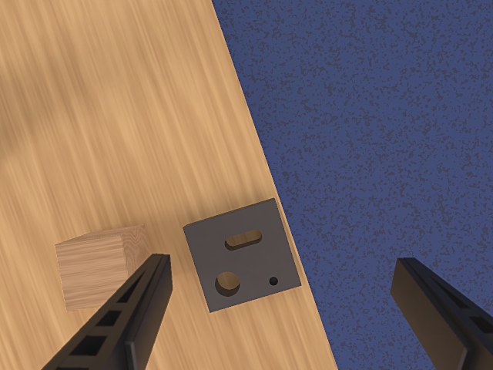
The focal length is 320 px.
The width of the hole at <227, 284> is 2 centimeters.
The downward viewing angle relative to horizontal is 88 deg.
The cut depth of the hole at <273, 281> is 1 centimeter.
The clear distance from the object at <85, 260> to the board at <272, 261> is 4 centimeters.
